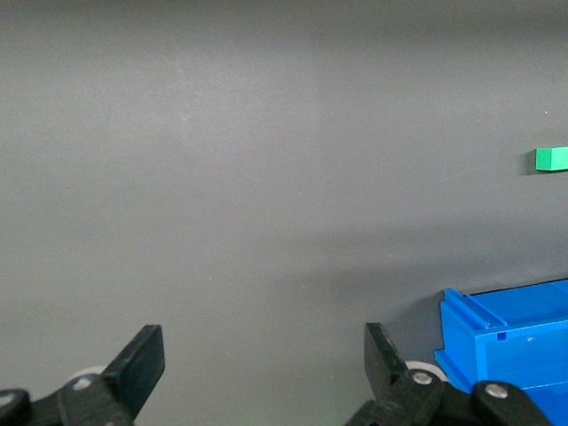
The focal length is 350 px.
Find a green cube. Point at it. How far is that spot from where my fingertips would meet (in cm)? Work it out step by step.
Where the fingertips would meet: pixel (265, 346), depth ≈ 16.4 cm
Green cube: pixel (551, 159), depth ≈ 54.6 cm
Ahead = object depth − fingertip depth = 54.6 − 16.4 = 38.2 cm
Right of the fingertips ≈ 43.4 cm
Down from the fingertips ≈ -15.4 cm
Total distance = √(ahead² + right² + down²) = √(38.2² + 43.4² + (-15.4)²) = 59.8 cm
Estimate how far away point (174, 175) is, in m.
0.558
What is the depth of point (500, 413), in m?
0.089
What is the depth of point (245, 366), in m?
0.616
